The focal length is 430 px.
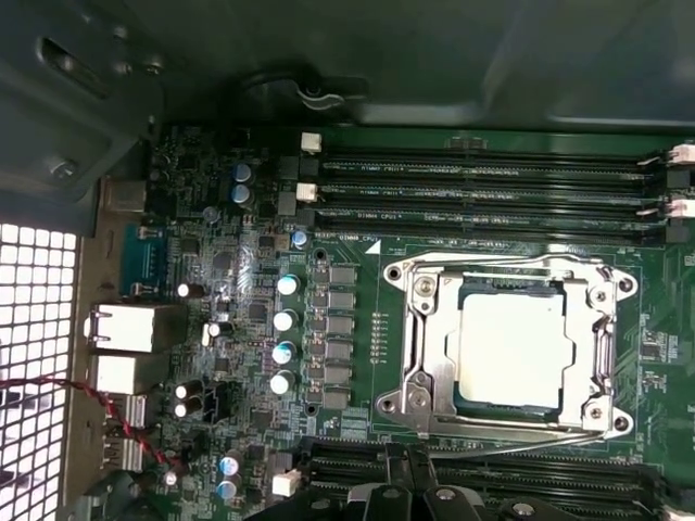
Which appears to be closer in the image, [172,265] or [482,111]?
[482,111]

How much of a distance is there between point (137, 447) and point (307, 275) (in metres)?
0.099

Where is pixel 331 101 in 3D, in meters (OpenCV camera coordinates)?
(-0.006, -0.063, 0.167)

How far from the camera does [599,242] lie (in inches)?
6.90

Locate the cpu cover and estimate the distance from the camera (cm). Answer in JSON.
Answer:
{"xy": [431, 326], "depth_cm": 17.5}

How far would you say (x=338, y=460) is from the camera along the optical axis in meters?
0.179

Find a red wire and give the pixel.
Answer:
(111, 409)

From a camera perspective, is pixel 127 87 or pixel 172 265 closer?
pixel 127 87

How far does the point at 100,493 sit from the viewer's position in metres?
0.167

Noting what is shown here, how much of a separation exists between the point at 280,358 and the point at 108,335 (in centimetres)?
6.6

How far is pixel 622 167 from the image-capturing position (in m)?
0.175

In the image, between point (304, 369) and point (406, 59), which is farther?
point (304, 369)

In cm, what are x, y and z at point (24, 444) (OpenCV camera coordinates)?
(-10.7, 6.0, 14.2)

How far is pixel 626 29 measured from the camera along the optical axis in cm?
11.4

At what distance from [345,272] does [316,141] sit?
0.176 feet

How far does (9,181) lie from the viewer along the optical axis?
0.389 feet

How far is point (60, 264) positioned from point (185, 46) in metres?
0.086

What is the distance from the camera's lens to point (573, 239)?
176 millimetres

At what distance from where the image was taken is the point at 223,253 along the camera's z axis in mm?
191
